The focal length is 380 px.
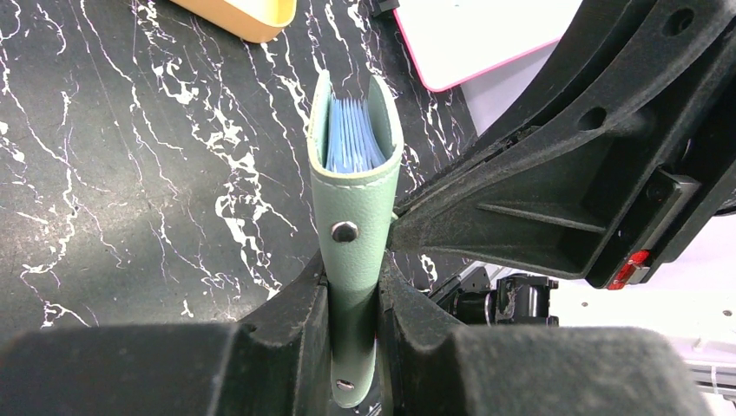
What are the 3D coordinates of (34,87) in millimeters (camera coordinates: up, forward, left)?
(92, 275, 242)

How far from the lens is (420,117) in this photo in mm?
605

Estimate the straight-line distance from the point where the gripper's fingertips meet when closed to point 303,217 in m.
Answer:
0.273

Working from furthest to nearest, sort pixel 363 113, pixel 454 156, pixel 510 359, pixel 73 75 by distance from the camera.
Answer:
pixel 454 156 > pixel 73 75 > pixel 363 113 > pixel 510 359

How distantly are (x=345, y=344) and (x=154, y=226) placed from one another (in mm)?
255

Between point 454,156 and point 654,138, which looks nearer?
point 654,138

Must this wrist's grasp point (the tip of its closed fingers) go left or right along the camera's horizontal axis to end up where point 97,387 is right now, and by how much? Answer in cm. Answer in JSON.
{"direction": "left", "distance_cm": 1.9}

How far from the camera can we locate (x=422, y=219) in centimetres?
13.8

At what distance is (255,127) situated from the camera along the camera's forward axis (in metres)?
0.395

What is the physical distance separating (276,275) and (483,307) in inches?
11.59

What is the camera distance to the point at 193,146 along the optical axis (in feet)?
1.139

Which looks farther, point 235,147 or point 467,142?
point 467,142

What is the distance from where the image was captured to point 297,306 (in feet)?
0.284

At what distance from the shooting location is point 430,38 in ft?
1.865

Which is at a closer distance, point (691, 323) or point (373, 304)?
point (373, 304)

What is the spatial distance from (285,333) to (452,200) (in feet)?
0.278

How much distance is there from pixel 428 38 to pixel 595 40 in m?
0.486

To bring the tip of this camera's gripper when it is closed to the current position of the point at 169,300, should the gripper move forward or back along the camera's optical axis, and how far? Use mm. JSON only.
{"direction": "forward", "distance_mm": 160}

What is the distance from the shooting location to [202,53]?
370mm

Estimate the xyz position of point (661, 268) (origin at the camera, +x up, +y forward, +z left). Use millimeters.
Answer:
(-95, 623, -506)

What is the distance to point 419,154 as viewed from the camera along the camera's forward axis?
0.585 meters

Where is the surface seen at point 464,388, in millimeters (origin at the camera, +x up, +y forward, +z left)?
(-15, 32, -9)

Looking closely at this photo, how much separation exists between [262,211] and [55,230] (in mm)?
167

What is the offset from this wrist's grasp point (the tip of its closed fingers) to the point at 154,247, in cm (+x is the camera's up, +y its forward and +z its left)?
(-1.2, 16.0, 16.9)

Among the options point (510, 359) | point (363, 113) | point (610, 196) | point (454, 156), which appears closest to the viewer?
point (510, 359)

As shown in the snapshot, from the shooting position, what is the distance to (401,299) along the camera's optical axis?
0.302 feet

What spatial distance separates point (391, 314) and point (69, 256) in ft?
0.945
